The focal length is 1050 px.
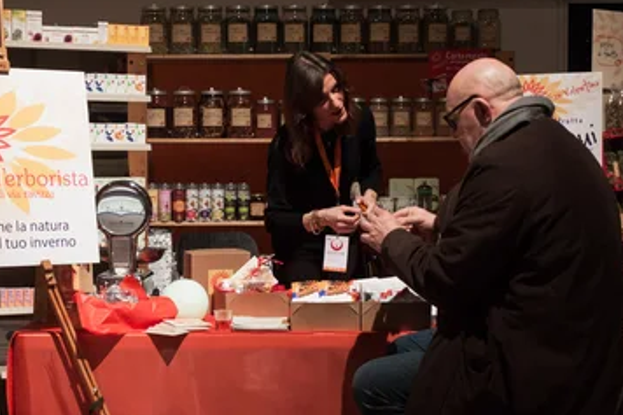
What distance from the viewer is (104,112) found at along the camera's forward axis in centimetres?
485

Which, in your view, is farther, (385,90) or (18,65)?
(385,90)

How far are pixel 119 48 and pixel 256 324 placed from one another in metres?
2.19

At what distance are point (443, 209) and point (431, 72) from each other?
3251 millimetres

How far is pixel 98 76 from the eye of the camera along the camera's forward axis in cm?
479

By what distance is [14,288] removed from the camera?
4.78 metres

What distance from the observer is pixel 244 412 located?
314 cm

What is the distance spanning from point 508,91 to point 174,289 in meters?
1.27

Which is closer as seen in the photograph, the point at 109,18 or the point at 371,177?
the point at 371,177

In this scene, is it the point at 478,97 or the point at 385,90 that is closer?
the point at 478,97

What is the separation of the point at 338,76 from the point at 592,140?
3.10ft

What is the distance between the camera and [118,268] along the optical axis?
11.2 feet

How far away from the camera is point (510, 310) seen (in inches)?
96.8

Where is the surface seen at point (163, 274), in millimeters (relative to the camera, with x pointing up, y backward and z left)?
(-329, -5162, 732)

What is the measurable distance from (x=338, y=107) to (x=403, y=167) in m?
2.73

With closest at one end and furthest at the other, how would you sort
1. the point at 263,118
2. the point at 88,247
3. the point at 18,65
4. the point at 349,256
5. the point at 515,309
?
the point at 515,309 < the point at 88,247 < the point at 349,256 < the point at 18,65 < the point at 263,118

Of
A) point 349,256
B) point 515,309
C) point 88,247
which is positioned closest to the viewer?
point 515,309

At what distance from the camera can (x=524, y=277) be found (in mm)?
2442

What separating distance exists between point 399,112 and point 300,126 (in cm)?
229

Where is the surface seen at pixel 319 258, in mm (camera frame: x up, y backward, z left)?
(-193, -3976, -30)

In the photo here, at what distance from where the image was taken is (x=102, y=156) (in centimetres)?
496

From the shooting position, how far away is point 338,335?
3.15m

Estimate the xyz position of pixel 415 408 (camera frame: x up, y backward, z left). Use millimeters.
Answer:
(-493, -2567, -255)
